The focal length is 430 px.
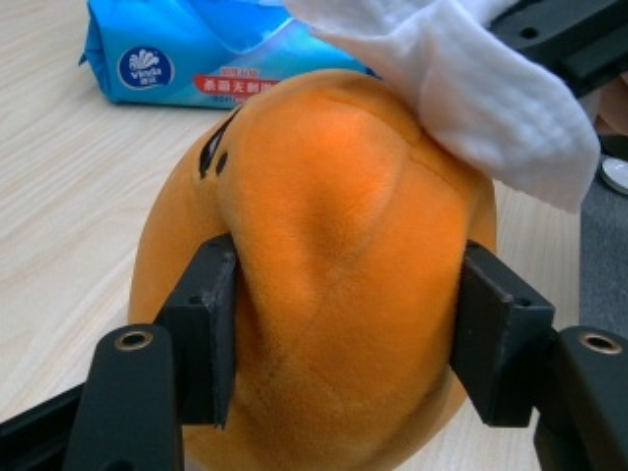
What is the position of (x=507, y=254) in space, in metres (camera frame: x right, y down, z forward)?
(0.115, 0.011, 0.257)

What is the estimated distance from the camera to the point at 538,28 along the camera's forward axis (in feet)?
0.257

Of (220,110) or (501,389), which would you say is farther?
(220,110)

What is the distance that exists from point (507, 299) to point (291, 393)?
0.043m

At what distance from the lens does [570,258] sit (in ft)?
0.865

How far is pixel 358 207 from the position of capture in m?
0.079

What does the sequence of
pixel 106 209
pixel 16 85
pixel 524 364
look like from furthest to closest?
pixel 16 85, pixel 106 209, pixel 524 364

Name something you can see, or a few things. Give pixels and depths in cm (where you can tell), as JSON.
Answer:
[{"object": "wipe", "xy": [473, 89]}, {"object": "orange plush toy", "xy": [326, 256], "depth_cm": 8.0}]

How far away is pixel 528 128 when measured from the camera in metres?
0.086

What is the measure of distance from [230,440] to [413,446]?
3.9 centimetres

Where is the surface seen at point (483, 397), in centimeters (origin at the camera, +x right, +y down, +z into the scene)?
(3.0, 2.9, 7.7)

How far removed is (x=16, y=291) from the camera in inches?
7.71

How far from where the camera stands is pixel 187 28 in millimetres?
270

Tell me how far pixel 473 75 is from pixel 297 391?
0.069 m

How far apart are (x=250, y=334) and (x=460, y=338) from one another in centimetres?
4.2

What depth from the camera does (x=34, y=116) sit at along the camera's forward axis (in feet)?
0.920

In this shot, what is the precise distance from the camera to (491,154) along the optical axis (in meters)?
0.093

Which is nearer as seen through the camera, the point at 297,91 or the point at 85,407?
the point at 85,407
